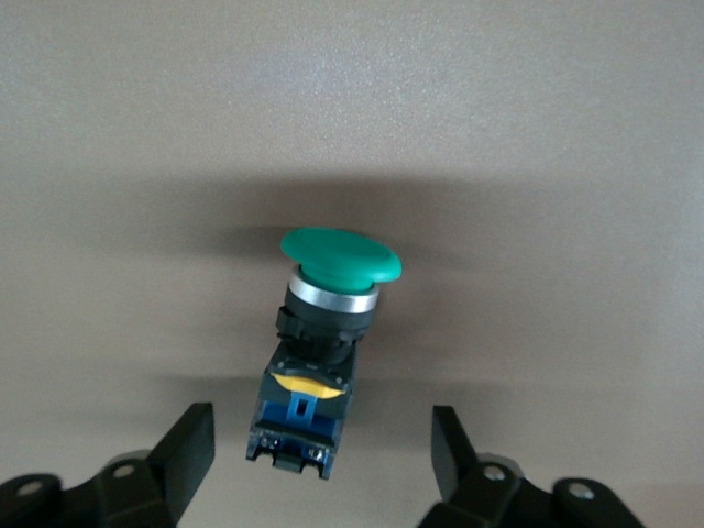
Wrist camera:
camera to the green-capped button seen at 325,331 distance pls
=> 134mm
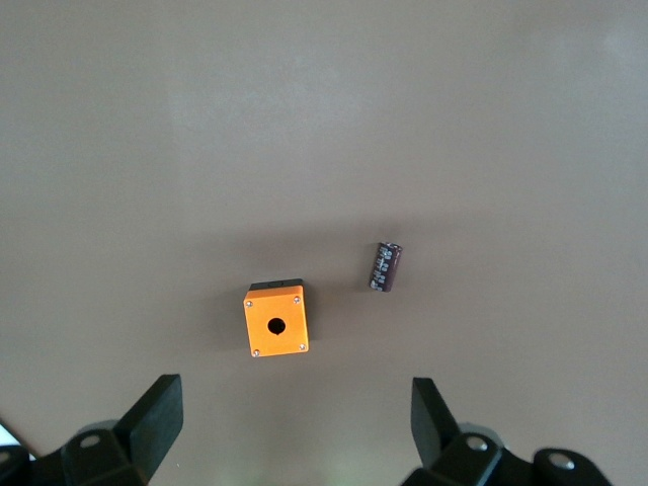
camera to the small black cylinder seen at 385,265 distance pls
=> 514mm
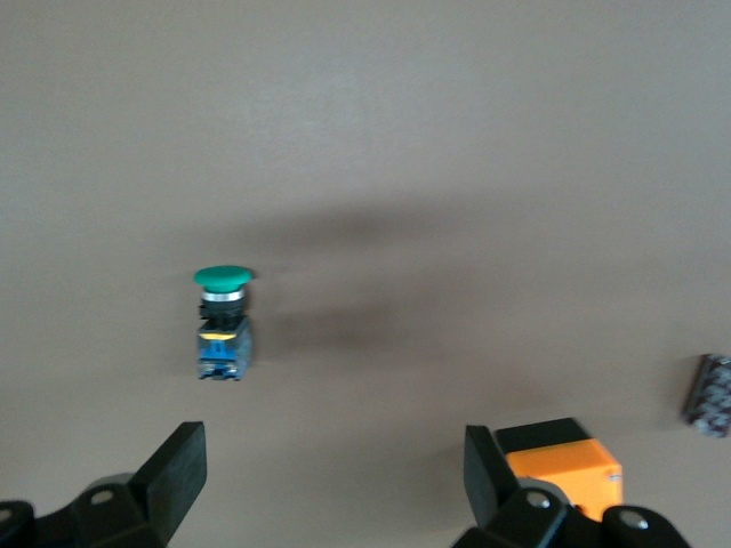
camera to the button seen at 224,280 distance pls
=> 304mm
